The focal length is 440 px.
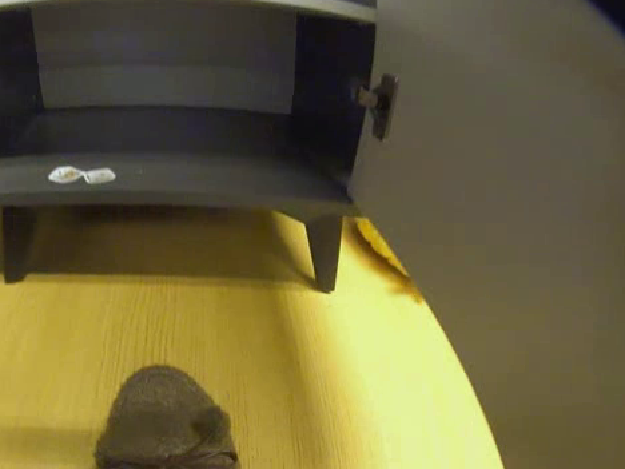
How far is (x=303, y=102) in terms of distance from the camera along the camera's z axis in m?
0.55

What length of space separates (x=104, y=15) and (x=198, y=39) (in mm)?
126

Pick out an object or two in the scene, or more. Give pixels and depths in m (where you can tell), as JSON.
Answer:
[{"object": "grey shoe cabinet", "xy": [156, 92], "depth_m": 0.557}, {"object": "small white packet", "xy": [75, 174], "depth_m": 0.329}, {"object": "grey-brown fuzzy shoe", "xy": [170, 446]}]

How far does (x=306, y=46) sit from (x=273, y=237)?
28.8cm

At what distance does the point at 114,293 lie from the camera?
0.38 m

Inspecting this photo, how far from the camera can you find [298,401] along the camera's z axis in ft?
1.04

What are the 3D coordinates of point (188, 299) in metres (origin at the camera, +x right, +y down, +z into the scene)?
(-0.115, 0.070, 0.393)

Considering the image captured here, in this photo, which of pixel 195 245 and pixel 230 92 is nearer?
pixel 195 245

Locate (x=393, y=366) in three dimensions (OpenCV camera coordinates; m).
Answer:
(0.080, 0.127, 0.382)

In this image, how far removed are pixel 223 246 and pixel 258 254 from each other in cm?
4.0

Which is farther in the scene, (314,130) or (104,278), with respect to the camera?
(314,130)

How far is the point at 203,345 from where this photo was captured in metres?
0.34

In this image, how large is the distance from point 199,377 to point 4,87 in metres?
0.39

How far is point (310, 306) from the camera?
0.43m

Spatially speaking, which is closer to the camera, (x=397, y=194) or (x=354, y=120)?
(x=397, y=194)

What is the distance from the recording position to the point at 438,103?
265 mm

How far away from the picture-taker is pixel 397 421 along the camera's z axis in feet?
1.07

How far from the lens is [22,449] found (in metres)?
0.21
